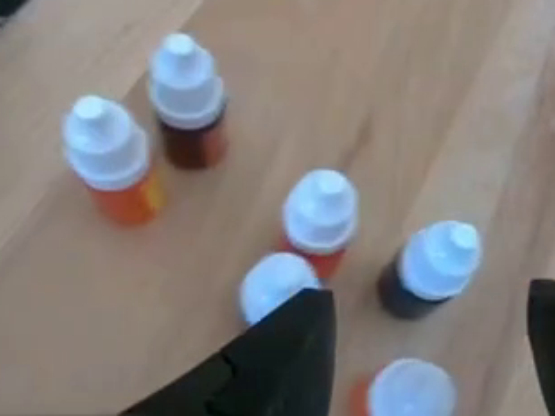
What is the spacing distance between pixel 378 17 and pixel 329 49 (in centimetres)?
2.4

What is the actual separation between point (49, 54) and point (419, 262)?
0.132 m

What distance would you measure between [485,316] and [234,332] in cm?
7.3

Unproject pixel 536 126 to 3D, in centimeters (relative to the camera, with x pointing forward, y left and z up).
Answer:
(19.0, -9.0, 2.9)

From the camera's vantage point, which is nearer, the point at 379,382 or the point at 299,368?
the point at 299,368

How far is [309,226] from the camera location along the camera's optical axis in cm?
13.3

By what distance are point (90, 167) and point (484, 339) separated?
114 mm

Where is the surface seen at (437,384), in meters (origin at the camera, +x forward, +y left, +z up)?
(0.115, -0.032, -0.036)

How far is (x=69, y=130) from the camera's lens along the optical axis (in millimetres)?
136

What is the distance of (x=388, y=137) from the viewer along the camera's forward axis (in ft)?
0.609

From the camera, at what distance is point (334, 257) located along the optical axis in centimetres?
15.0

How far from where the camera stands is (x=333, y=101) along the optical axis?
0.622 ft

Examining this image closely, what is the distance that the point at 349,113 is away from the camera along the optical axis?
188 mm

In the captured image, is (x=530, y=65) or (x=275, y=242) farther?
(x=530, y=65)

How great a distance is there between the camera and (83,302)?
0.535 ft

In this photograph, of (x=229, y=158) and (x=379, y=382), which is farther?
(x=229, y=158)

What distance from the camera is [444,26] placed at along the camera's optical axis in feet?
0.668

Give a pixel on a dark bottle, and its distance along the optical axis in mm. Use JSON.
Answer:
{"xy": [433, 266], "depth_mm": 129}
